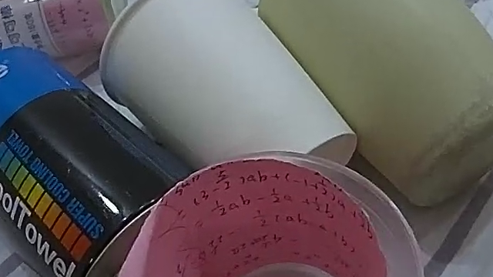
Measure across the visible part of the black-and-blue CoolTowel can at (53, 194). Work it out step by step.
Real size ≈ 5.7 cm
Edges: (4, 233), (139, 128)
Size in pixels = sqrt((139 - 4)^2 + (233 - 128)^2) = 171 px
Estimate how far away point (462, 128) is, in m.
0.14
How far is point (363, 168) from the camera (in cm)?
19.1
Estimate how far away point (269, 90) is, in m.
0.15
